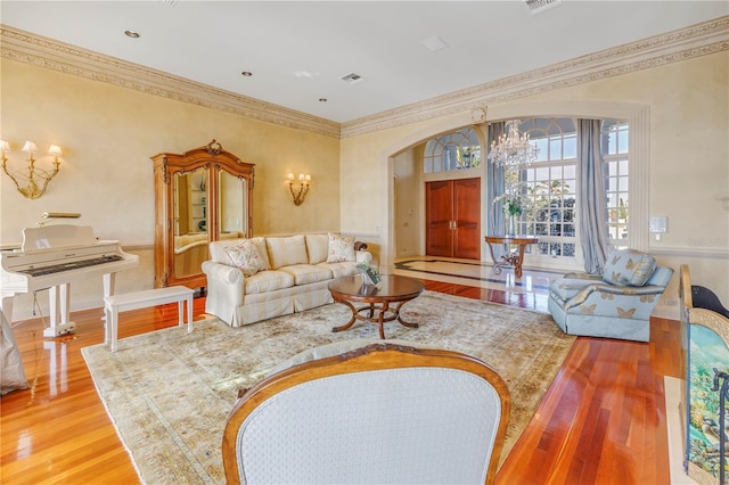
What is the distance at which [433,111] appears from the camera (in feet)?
19.3

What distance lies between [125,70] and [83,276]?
3.06m

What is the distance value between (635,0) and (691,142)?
1687 millimetres

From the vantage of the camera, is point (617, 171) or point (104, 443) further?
point (617, 171)

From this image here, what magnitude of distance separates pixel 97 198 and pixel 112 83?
1.53 m

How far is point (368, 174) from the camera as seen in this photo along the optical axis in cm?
704

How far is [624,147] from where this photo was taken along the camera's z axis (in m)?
6.57

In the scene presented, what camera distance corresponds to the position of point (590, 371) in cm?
266

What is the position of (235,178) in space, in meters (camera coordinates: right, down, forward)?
(-2.07, -1.03, 5.34)

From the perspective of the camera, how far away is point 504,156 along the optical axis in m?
6.74

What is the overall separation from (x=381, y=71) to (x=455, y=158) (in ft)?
16.6

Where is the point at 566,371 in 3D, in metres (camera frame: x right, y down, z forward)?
(1.61, 1.03, 2.66)

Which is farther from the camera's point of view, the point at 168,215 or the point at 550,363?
the point at 168,215

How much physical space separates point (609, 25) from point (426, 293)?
3.87 metres

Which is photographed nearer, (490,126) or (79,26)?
(79,26)

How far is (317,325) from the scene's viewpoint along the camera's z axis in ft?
12.4

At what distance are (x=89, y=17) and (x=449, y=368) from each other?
481cm

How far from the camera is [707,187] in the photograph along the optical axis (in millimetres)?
3639

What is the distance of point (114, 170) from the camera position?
4445mm

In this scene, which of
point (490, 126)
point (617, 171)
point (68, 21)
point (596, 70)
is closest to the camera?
point (68, 21)

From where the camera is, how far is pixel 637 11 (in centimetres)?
334

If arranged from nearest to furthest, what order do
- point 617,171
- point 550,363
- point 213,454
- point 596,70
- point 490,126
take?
point 213,454 < point 550,363 < point 596,70 < point 617,171 < point 490,126

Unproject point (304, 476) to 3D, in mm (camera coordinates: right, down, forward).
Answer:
(-115, 449, 639)
